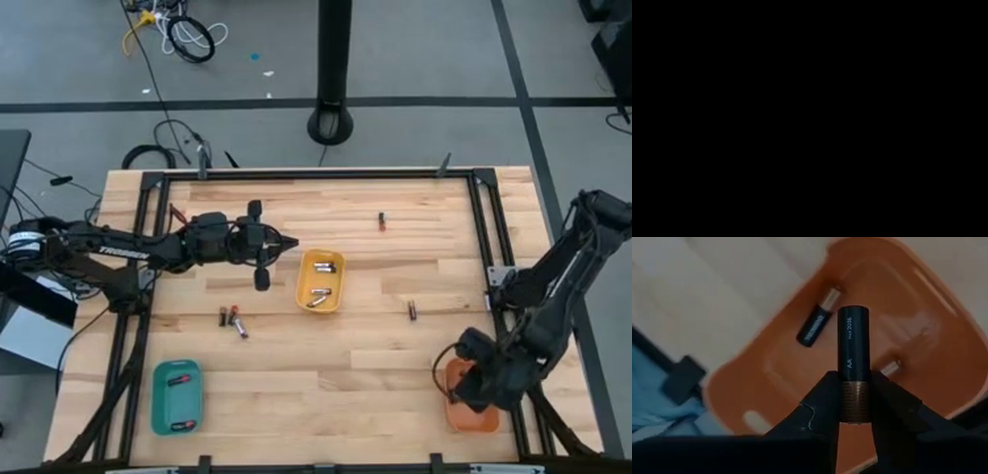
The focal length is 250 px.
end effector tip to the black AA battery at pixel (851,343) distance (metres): 0.019
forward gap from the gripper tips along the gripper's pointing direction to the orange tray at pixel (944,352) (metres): 0.057
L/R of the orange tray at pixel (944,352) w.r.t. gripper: right
